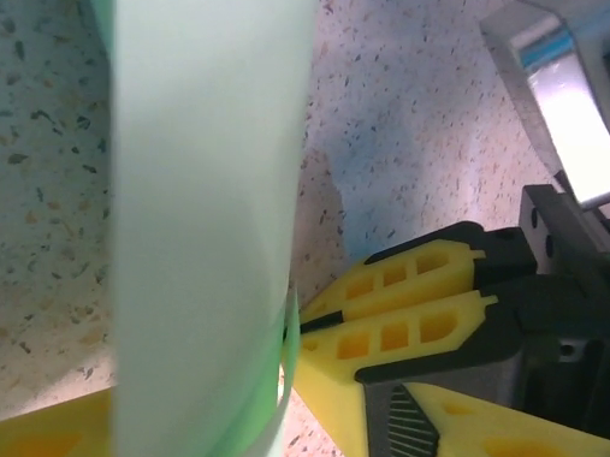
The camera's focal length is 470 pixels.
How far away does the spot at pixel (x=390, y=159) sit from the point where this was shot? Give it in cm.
17.3 centimetres.
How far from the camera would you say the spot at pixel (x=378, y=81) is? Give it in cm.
15.7 centimetres.
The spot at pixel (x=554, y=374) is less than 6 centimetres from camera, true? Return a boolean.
False
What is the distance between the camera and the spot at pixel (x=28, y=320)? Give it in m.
0.089 metres.
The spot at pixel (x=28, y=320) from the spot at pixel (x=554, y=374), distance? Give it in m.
0.114 metres.
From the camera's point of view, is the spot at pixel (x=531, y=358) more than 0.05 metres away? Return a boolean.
True
